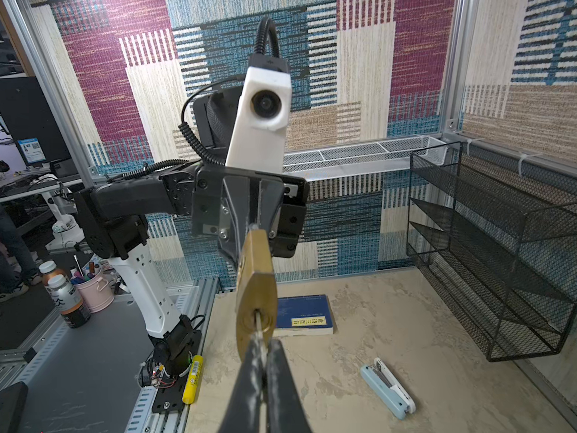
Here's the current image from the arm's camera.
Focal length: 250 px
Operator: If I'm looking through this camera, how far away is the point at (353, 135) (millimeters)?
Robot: Approximately 736 mm.
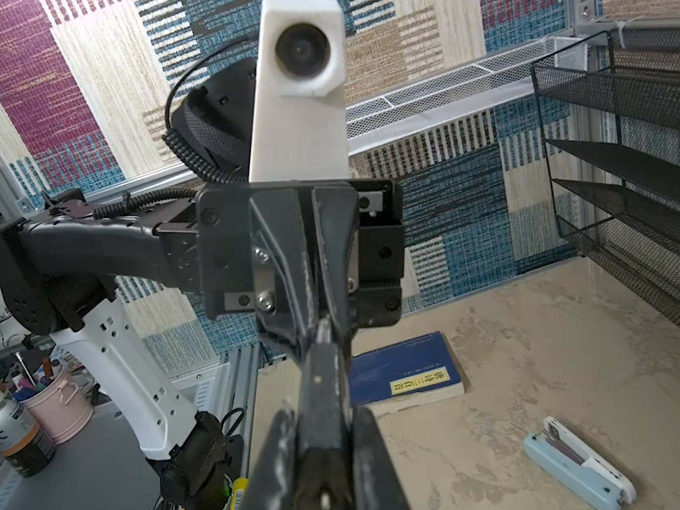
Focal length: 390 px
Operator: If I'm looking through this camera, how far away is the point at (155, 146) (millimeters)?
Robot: Approximately 671 mm.
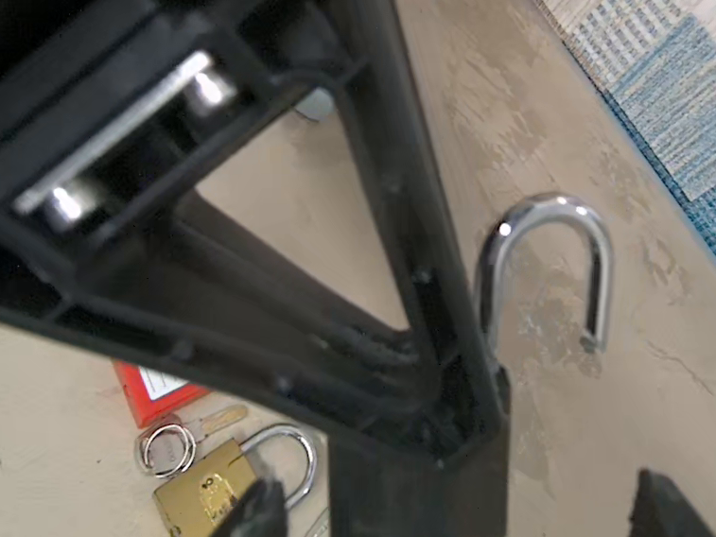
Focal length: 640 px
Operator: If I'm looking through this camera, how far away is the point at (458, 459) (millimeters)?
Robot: Approximately 111 mm.
